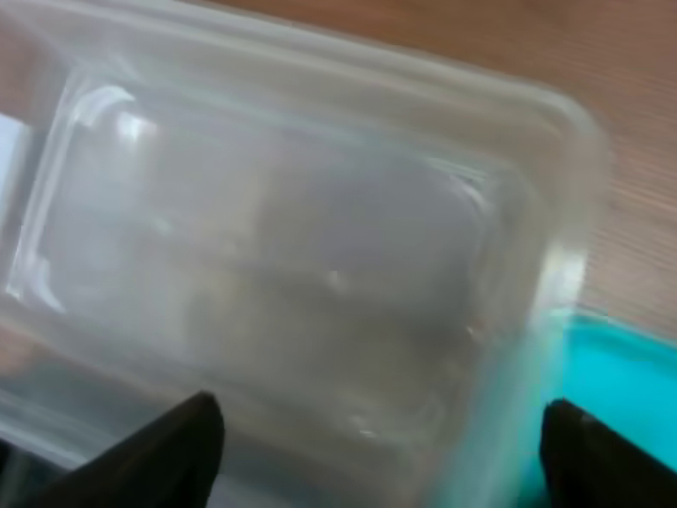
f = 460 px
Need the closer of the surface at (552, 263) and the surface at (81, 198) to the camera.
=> the surface at (552, 263)
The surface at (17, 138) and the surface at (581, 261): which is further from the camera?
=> the surface at (17, 138)
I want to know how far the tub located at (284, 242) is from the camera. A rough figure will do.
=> 28cm
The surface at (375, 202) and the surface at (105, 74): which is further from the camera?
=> the surface at (105, 74)
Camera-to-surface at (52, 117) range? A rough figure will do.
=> 31cm
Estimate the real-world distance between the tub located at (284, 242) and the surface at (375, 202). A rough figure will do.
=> 6cm
